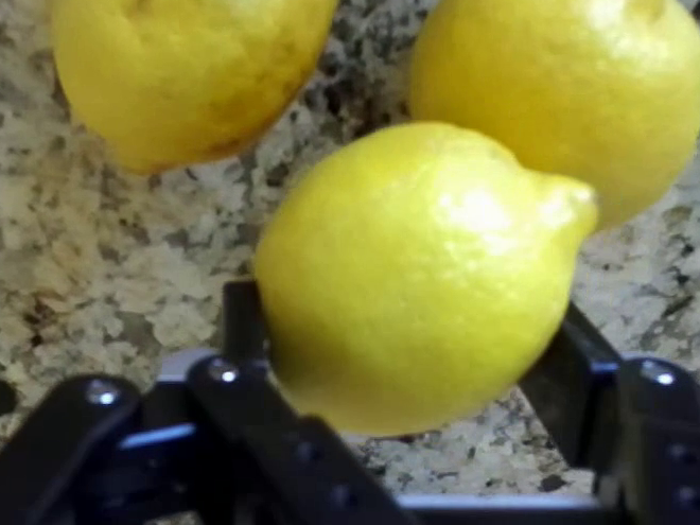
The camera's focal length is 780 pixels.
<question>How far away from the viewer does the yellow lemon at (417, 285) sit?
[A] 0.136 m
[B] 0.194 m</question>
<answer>[A] 0.136 m</answer>
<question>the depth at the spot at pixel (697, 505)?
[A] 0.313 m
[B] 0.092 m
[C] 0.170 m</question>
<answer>[B] 0.092 m</answer>
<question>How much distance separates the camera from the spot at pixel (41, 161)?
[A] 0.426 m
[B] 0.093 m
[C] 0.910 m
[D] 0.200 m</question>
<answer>[D] 0.200 m</answer>
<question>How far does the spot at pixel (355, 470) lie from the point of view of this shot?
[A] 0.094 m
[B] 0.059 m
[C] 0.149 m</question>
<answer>[A] 0.094 m</answer>
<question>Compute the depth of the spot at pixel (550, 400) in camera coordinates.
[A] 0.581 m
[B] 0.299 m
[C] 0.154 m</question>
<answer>[C] 0.154 m</answer>
